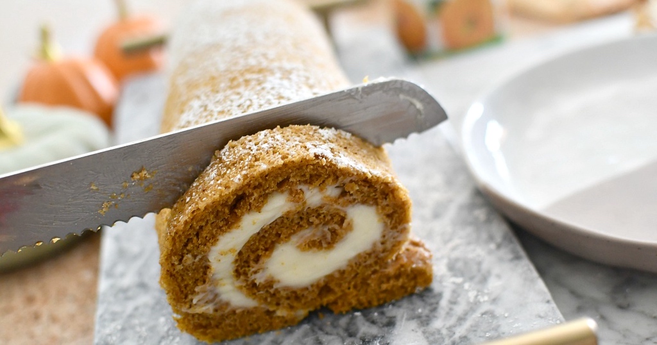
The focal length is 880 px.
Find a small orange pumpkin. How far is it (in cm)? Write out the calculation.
Pixel: (70, 81)
Edges: (30, 68), (117, 99)
Apparent span = √((117 - 30)² + (99 - 68)²) = 92 px
Physical span ≈ 7.0 cm
Depth = focal length · physical span / apparent span = 880 · 7.0 / 92 = 67.0 cm
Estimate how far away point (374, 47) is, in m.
0.703
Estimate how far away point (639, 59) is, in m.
0.544
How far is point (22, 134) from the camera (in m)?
0.568
